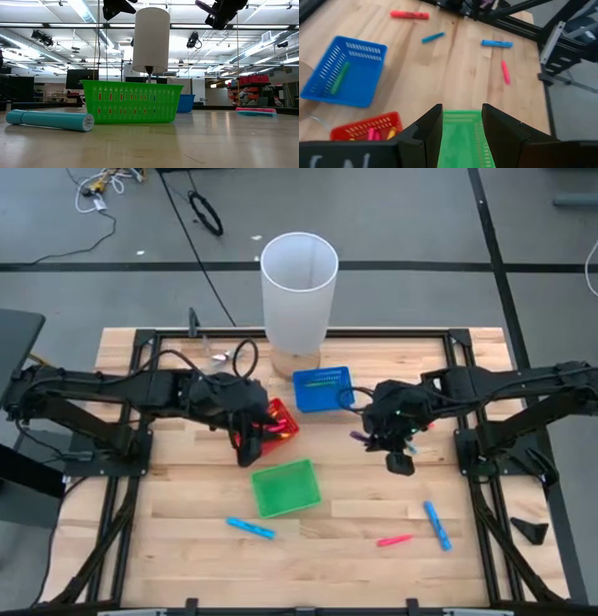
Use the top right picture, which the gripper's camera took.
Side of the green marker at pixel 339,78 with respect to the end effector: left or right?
left

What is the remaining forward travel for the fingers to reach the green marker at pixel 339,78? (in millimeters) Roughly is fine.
roughly 227 mm

